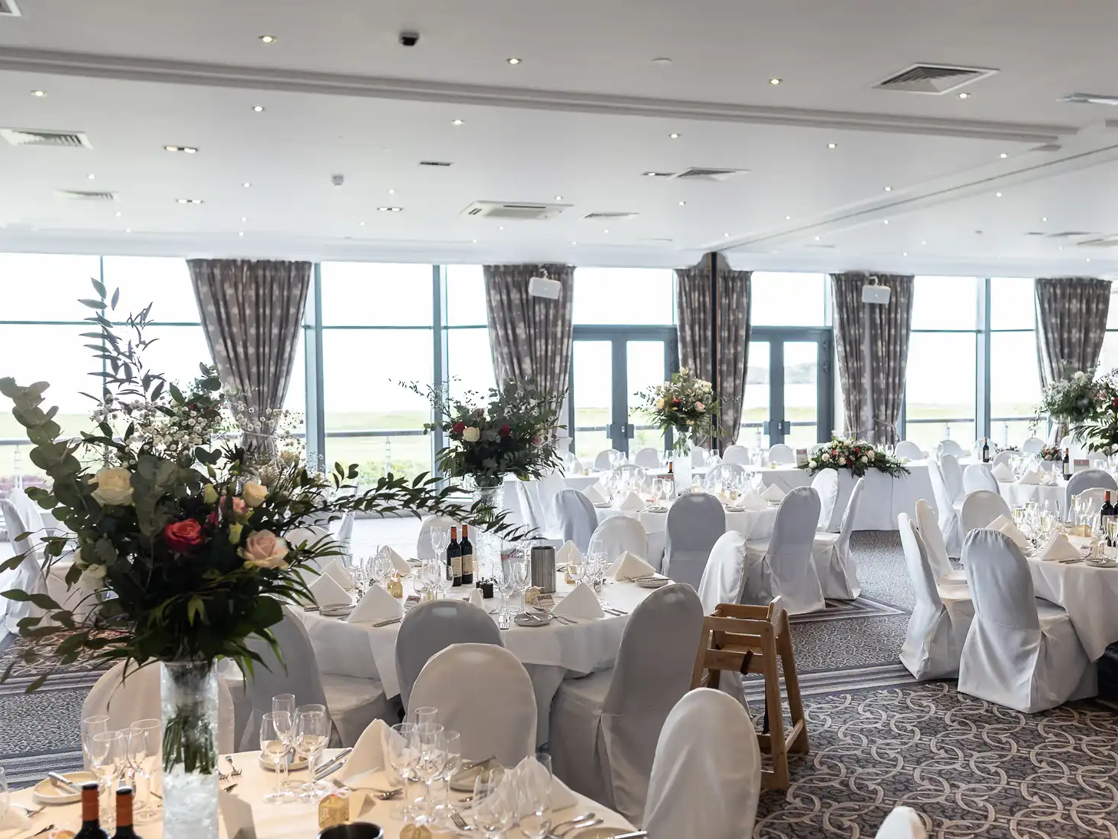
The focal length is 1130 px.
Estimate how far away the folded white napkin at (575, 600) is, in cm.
499.6
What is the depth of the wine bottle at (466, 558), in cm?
547.7
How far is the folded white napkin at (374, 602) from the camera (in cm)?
500.4
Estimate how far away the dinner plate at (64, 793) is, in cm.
271.3
